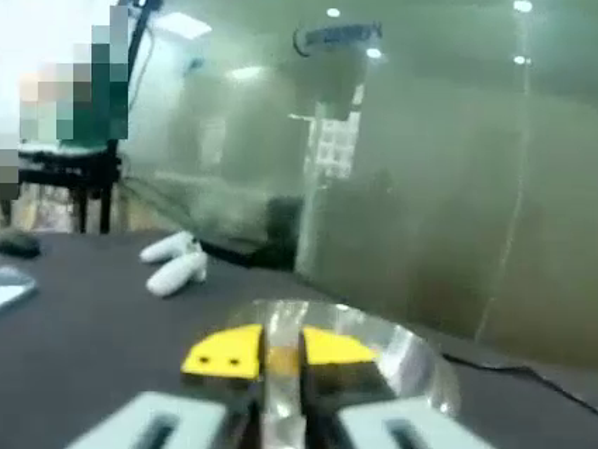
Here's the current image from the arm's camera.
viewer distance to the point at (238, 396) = 6.5 centimeters
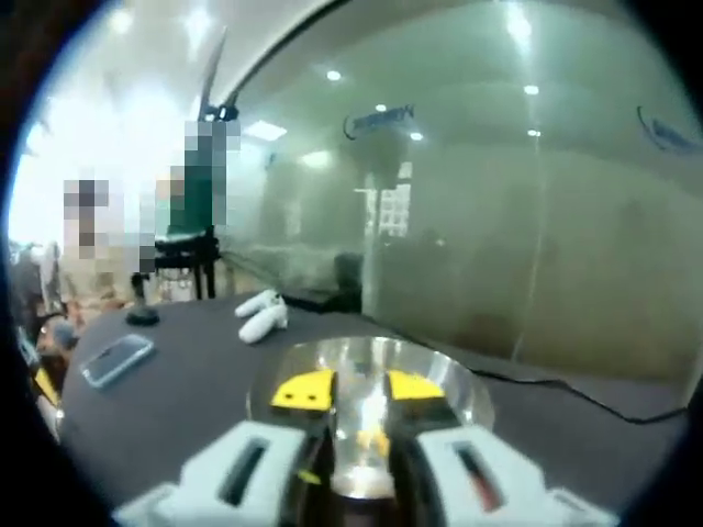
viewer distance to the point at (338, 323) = 52.7 centimeters
